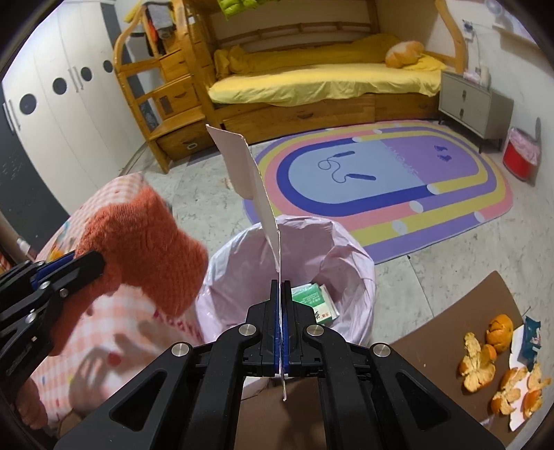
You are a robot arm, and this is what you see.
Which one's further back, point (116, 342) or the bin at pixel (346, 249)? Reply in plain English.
It's the bin at pixel (346, 249).

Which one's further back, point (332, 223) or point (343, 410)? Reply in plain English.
It's point (332, 223).

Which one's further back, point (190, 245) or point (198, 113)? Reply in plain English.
It's point (198, 113).

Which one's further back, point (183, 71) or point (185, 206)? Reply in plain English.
It's point (183, 71).

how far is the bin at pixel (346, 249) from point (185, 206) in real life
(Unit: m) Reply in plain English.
approx 0.863 m

